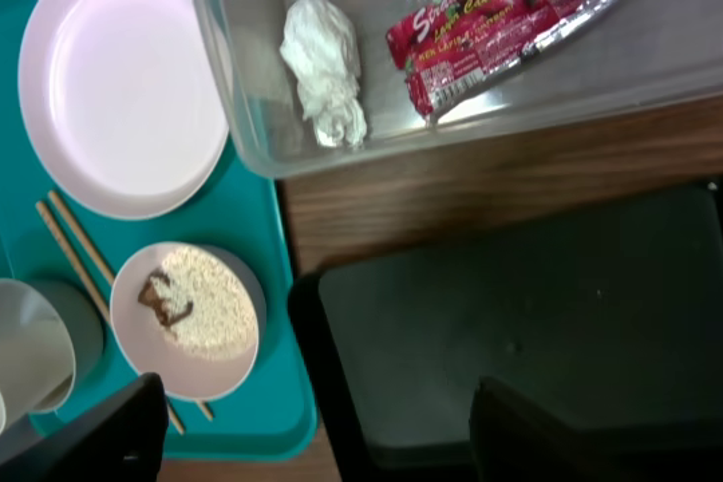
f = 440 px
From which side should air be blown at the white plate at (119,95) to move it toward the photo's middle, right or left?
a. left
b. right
a
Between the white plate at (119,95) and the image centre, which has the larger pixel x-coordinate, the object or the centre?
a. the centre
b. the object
a
